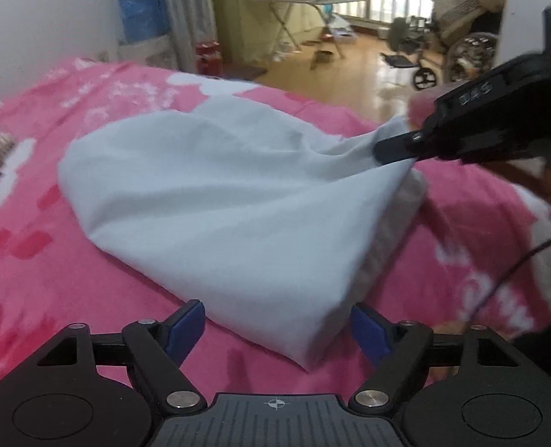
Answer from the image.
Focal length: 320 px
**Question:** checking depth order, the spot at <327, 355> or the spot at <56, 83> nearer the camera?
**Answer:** The closer one is the spot at <327, 355>.

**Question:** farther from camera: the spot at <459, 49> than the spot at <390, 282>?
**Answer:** yep

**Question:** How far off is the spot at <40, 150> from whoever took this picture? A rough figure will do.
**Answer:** 14 inches, roughly.

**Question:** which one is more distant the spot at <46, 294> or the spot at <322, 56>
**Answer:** I think the spot at <322, 56>.

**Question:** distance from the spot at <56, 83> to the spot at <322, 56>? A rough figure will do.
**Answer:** roughly 64 inches

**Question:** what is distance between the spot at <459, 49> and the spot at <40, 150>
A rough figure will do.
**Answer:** The distance is about 61 inches.

